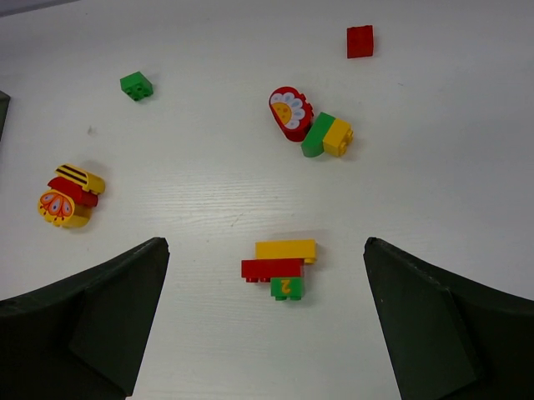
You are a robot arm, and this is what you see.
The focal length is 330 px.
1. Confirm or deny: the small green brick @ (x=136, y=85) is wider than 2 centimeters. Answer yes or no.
yes
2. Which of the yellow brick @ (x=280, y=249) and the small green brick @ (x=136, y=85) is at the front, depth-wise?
the yellow brick
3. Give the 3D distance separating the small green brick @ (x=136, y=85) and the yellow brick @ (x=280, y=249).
approx. 30.9 centimeters
